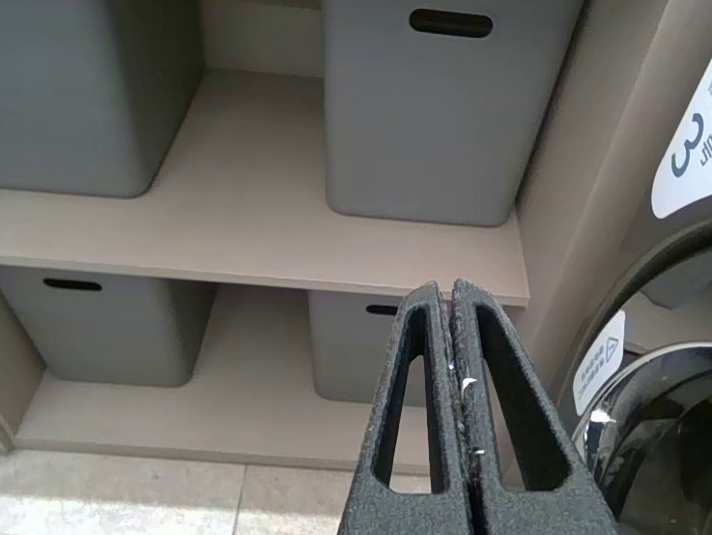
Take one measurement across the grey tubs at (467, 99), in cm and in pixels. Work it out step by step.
Real span ≈ 23.6 cm
Edges: (324, 99), (550, 99)
Apparent span = 550 - 324 = 226 px
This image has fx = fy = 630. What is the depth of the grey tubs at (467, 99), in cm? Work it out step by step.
Depth = focal length · real span / apparent span = 630 · 23.6 / 226 = 65.8 cm
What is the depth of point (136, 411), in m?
1.024
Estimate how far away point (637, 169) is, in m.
0.522
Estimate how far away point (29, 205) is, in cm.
73.4
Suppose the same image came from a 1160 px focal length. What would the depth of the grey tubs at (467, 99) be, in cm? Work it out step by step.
Depth = focal length · real span / apparent span = 1160 · 23.6 / 226 = 121.1 cm
